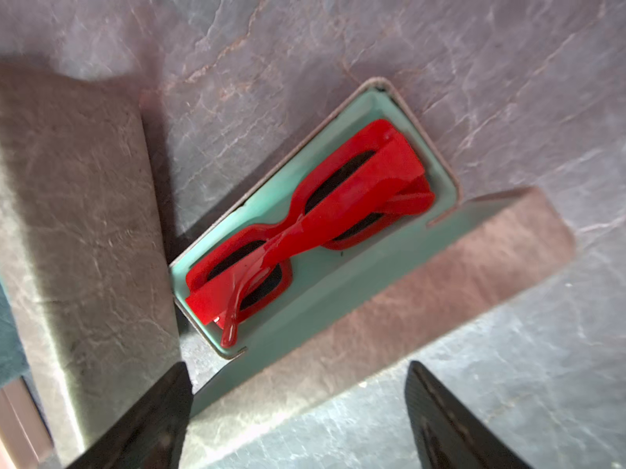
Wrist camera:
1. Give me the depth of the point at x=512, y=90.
The estimated depth of the point at x=512, y=90 from the camera is 0.124 meters.
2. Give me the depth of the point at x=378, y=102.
The estimated depth of the point at x=378, y=102 from the camera is 0.127 meters.
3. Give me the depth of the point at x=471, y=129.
The estimated depth of the point at x=471, y=129 from the camera is 0.130 meters.
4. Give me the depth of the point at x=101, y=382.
The estimated depth of the point at x=101, y=382 from the camera is 0.110 meters.
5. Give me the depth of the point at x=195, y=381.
The estimated depth of the point at x=195, y=381 from the camera is 0.195 meters.
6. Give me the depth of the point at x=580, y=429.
The estimated depth of the point at x=580, y=429 from the camera is 0.158 meters.
